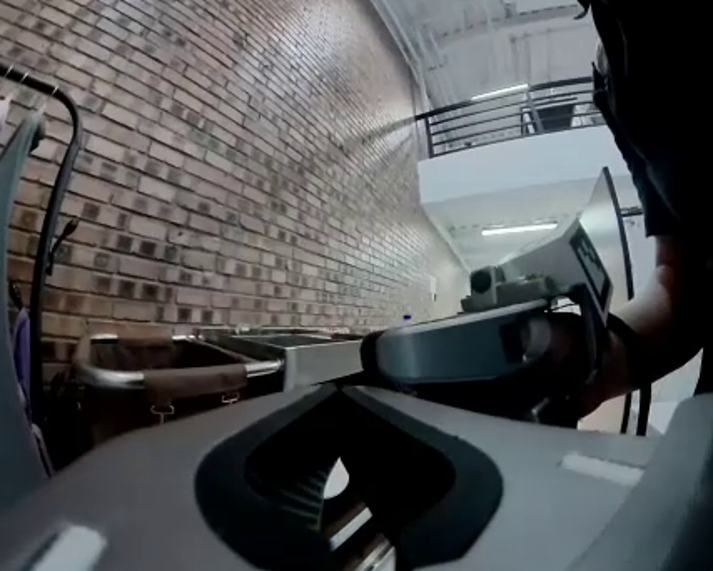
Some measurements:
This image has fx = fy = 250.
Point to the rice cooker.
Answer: rice cooker not found
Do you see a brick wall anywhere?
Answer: yes
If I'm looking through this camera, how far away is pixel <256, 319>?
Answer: 91.9 centimeters
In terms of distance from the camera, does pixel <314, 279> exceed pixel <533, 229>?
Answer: no
